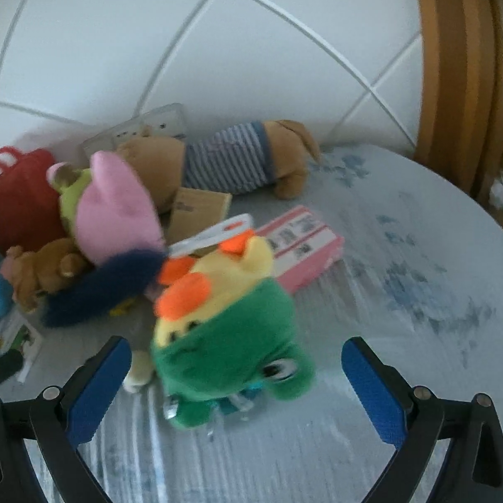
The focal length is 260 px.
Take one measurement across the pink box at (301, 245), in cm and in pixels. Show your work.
Actual size ≈ 9.2 cm
Endpoints: (282, 214), (320, 275)
Size in the image = √((320 − 282)² + (275 − 214)²) = 72 px
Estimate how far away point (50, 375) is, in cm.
29.8
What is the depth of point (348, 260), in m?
0.325
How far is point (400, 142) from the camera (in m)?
0.549
